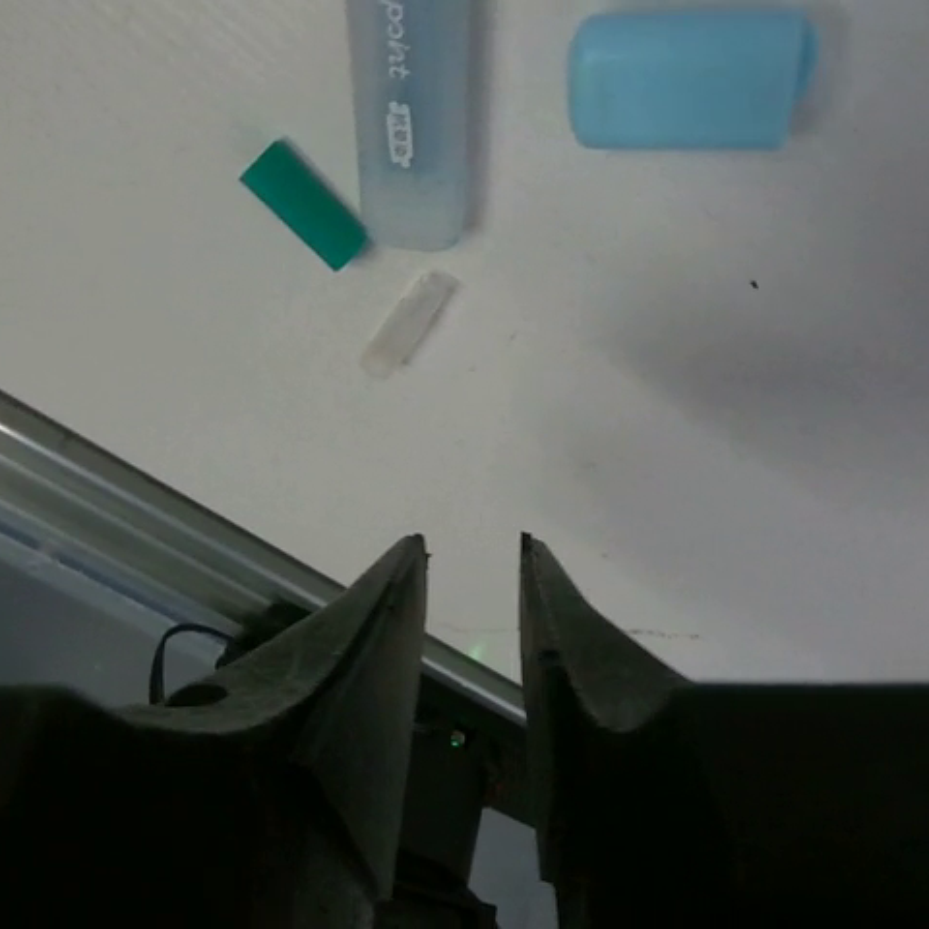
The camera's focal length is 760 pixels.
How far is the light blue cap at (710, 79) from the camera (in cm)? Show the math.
Physical size ~ 4.4 cm
Edge pixels: (569, 79), (809, 79)
Size in the image = 809 - 569 = 240 px
Depth = focal length * physical size / size in the image = 760 * 4.4 / 240 = 13.9 cm
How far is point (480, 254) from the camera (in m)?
0.186
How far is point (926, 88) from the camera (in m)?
0.143
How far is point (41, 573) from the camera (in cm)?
32.8
